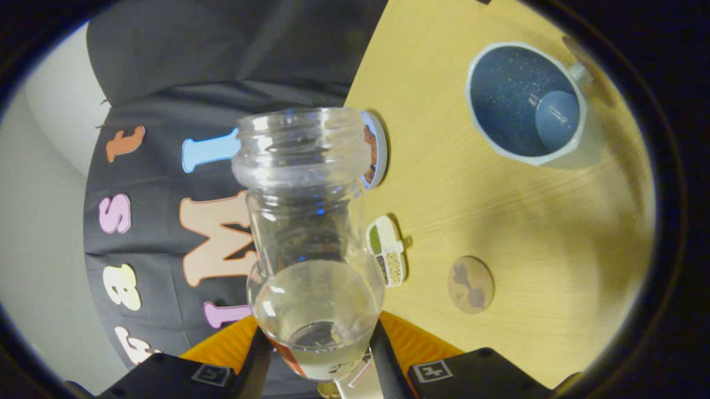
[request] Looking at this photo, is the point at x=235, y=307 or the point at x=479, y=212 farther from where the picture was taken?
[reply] point at x=235, y=307
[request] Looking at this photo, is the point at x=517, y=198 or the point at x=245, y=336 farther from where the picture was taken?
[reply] point at x=517, y=198
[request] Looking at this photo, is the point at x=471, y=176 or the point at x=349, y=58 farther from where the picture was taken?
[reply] point at x=349, y=58
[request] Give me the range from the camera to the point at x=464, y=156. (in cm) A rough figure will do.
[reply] 27
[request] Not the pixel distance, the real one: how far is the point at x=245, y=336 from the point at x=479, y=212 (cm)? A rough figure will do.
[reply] 26
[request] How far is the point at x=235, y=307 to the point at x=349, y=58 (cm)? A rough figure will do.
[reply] 116
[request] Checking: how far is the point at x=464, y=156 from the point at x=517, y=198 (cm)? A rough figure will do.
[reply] 10
